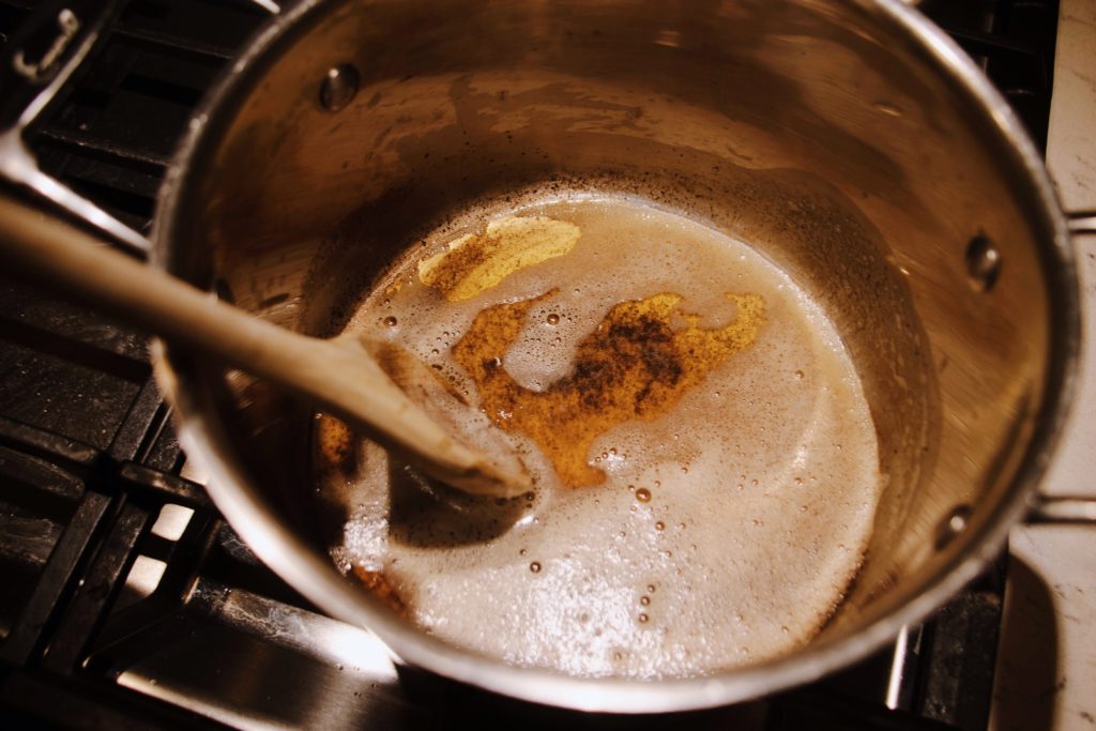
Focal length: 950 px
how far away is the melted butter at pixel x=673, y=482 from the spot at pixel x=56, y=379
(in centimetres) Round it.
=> around 19 centimetres
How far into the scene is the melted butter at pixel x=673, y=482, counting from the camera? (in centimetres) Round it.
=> around 30 centimetres
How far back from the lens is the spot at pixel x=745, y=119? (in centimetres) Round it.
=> around 31 centimetres
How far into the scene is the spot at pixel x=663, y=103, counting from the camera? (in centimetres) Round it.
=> around 32 centimetres
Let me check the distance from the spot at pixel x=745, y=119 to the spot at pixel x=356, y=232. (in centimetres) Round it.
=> around 13 centimetres
